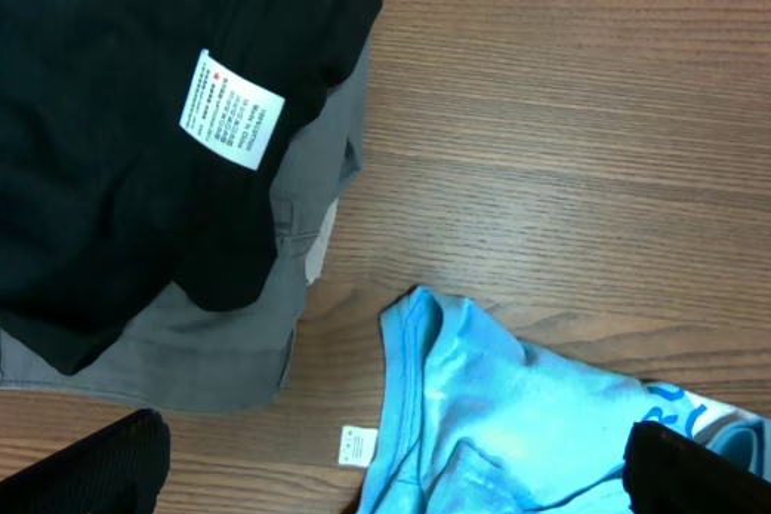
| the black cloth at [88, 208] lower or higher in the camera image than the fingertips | higher |
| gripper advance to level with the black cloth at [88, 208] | 9.0 centimeters |
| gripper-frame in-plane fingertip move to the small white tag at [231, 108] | 5.2 centimeters left; 5.1 centimeters up |
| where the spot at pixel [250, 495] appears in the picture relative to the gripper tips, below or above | below |
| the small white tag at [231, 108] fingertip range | 11.4 centimeters |
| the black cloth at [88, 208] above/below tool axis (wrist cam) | 1.7 centimeters up |
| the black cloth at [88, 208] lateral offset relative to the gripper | 11.0 centimeters left |
